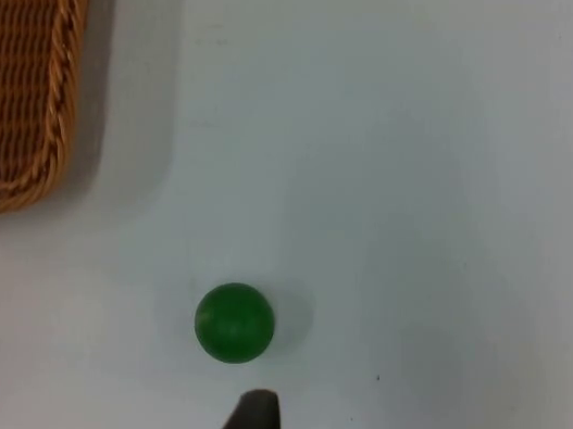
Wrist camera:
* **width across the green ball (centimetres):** 4
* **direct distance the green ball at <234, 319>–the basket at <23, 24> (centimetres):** 26
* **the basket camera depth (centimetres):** 45
